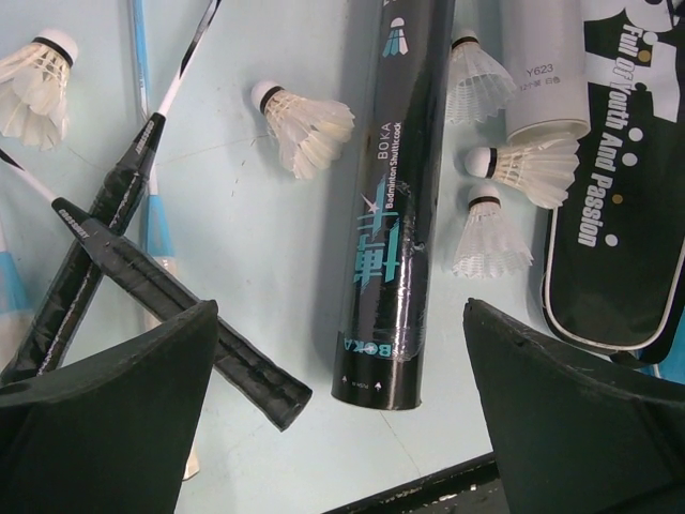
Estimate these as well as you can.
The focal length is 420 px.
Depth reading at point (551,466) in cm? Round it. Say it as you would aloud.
Nine centimetres
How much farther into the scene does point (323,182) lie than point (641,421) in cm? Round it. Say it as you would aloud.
Twenty-nine centimetres
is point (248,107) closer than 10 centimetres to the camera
No
